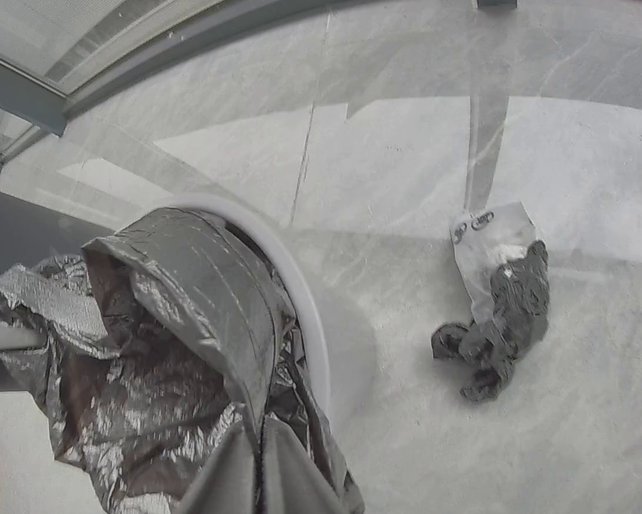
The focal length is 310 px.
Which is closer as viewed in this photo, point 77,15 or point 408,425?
point 408,425

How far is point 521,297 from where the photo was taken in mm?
235

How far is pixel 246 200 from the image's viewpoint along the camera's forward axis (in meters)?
0.465

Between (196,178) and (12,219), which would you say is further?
(196,178)

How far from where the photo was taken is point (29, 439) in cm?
61.6

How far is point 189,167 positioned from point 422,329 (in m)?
0.486

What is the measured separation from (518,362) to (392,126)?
32.0 cm

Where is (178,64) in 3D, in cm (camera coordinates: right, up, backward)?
(-34.9, 51.2, -65.6)

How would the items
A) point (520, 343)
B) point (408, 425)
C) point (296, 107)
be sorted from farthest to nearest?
1. point (296, 107)
2. point (408, 425)
3. point (520, 343)

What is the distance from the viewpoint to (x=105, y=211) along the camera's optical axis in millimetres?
626

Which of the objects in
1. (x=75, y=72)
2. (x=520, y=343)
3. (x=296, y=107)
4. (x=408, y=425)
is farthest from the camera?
(x=75, y=72)

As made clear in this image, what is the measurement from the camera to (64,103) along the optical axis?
35.51 inches

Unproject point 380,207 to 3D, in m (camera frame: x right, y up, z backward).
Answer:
(0.075, 0.062, -0.385)

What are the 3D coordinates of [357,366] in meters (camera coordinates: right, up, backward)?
(0.045, -0.127, -0.350)

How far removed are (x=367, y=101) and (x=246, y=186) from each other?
22.5cm

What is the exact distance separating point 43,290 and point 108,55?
1009mm

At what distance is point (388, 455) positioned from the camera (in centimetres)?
31.4

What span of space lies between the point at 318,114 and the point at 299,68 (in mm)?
121

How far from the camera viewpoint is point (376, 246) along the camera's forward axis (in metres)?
0.377

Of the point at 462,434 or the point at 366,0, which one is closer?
the point at 462,434

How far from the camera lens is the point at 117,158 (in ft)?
2.178

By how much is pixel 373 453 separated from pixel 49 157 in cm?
150.7

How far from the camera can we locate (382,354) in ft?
1.136
